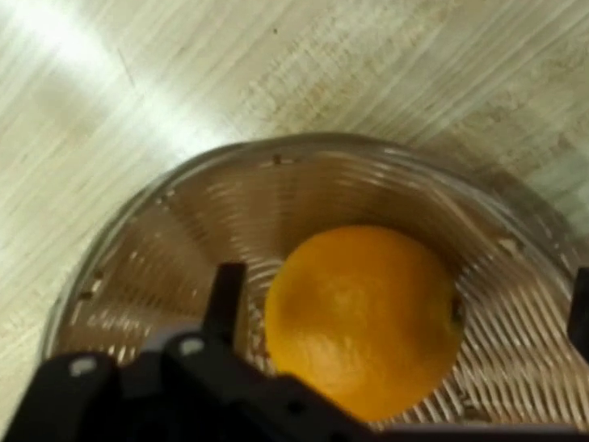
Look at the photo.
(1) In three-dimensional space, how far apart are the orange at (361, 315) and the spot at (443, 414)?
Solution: 7.9 centimetres
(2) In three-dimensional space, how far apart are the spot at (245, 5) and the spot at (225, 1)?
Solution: 0.7 centimetres
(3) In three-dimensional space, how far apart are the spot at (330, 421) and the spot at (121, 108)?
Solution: 16.6 centimetres
